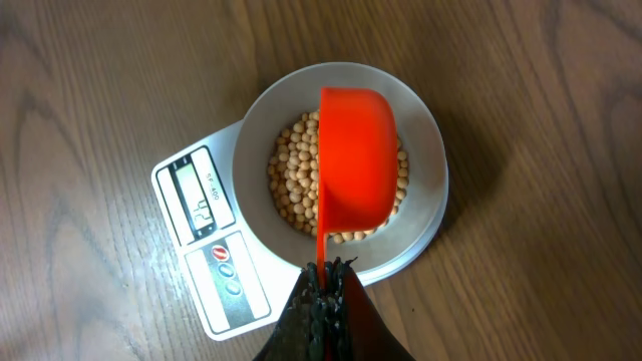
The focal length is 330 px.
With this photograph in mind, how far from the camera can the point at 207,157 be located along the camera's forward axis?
25.8 centimetres

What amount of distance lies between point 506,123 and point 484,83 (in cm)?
3.5

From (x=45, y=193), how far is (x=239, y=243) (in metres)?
0.206

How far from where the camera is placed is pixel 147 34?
0.981ft

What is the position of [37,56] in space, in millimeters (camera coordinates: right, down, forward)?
(-274, -119, 315)

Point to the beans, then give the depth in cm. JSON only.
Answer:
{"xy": [289, 186], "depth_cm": 21.5}

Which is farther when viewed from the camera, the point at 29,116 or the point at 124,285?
the point at 29,116

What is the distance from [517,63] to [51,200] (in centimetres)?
42.0

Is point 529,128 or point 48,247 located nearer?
point 529,128

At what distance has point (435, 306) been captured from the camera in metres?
0.244

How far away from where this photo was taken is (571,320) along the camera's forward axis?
0.230 metres

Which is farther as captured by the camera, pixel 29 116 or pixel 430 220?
pixel 29 116

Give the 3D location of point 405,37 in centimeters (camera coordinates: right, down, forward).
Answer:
(7.1, -11.5, 26.3)

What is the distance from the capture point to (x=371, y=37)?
0.267 m

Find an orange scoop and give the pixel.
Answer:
(357, 159)

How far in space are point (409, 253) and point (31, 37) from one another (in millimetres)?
404

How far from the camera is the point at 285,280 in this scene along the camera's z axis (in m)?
0.240

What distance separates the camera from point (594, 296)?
229 mm

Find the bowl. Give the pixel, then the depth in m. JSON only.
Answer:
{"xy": [426, 150], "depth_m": 0.185}

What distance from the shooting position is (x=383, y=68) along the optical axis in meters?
0.264
